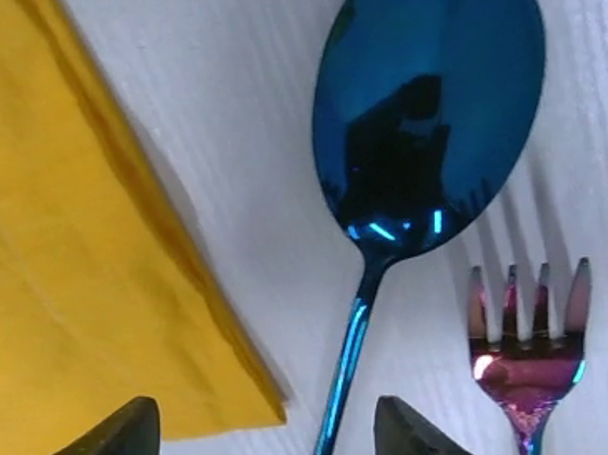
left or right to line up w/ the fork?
To reach the fork, the hand has to go right.

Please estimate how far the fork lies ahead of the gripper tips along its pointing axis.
Depth-wise, along the approach, the fork lies in front of the fingers by 1.0 cm.

